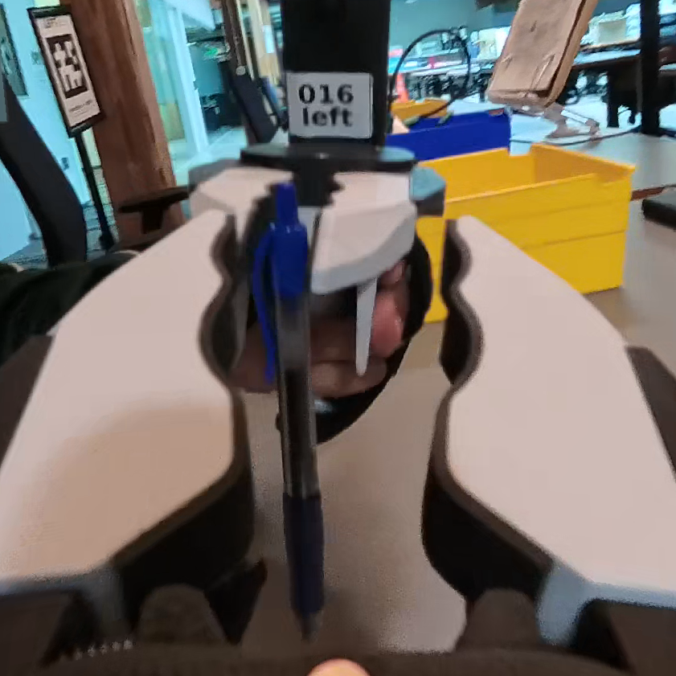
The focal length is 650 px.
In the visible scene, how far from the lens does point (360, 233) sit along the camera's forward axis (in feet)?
0.565

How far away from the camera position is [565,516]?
7.3 centimetres

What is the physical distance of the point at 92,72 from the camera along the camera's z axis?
1.770 m

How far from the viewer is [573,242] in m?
0.513

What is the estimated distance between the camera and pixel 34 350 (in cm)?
9.2

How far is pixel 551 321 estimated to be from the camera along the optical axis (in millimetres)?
98

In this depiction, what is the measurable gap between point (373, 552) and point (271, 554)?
48mm

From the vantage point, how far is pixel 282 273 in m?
0.163

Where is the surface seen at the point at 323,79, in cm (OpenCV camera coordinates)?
(-0.6, -11.4, 26.7)

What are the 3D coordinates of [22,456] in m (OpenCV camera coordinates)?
(-0.036, 0.013, 0.077)

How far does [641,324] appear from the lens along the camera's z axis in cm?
47.6

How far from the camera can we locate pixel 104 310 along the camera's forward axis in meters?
0.099

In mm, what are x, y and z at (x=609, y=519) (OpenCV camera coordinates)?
(29, 18, 72)
